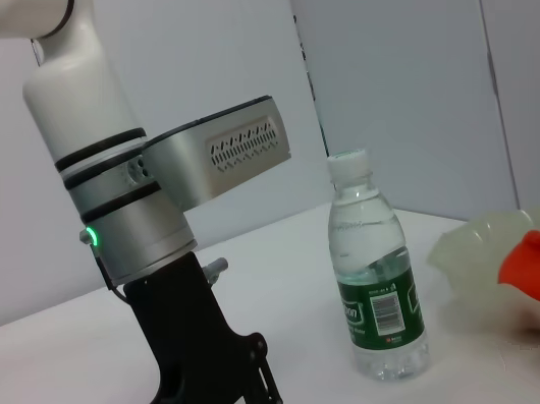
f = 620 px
> Ignore everything else; how wide is the bottle seen at <374, 288> in inches?
about 2 inches
> Longest side of the bottle seen at <374, 288> — how long in inches?
about 7 inches
